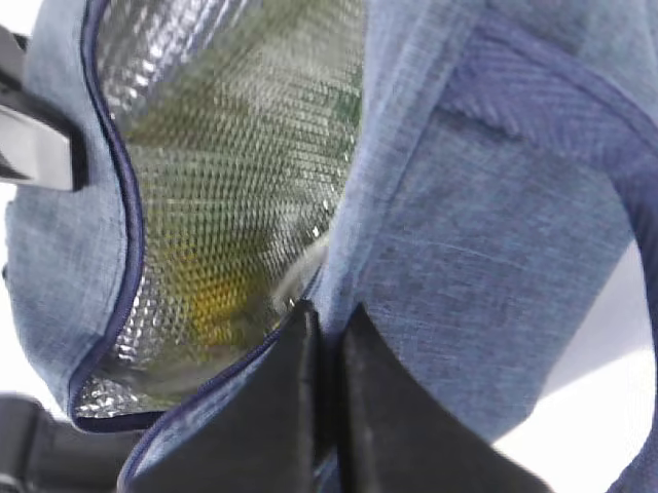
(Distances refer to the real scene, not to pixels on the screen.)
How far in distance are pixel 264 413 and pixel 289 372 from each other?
0.012 m

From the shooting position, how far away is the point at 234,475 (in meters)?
0.058

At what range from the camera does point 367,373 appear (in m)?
0.085

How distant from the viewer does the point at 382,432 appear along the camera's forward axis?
6.8 centimetres

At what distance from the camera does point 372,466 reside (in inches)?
2.36

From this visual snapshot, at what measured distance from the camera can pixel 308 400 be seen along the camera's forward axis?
78mm

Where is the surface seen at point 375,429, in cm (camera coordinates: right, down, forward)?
(0.6, 2.7, 6.9)

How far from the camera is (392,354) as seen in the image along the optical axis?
91 millimetres

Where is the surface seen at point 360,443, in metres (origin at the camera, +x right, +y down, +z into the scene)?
(0.004, 0.028, 0.066)

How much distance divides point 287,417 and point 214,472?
1.6cm

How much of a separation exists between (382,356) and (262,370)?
21mm

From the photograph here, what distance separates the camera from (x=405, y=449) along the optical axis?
0.064 m

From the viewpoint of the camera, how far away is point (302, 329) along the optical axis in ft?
0.325

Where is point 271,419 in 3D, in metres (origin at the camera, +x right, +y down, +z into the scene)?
(-0.008, 0.027, 0.072)

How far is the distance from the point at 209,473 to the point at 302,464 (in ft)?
0.036

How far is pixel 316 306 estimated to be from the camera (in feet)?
0.362
